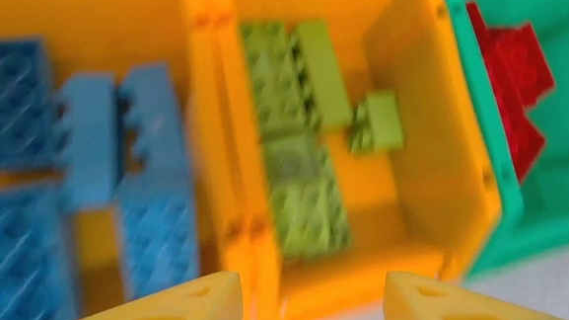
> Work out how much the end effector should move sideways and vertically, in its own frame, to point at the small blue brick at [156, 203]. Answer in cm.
6.8 cm left and 2.5 cm down.
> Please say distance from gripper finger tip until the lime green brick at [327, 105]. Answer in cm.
About 13.8 cm.
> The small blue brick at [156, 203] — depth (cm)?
About 16.9 cm.
